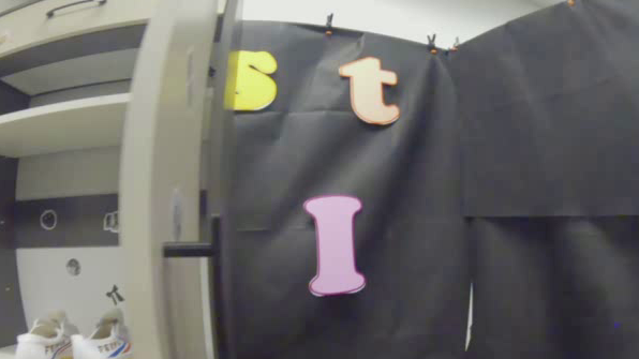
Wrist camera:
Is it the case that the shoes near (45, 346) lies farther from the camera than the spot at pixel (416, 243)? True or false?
false
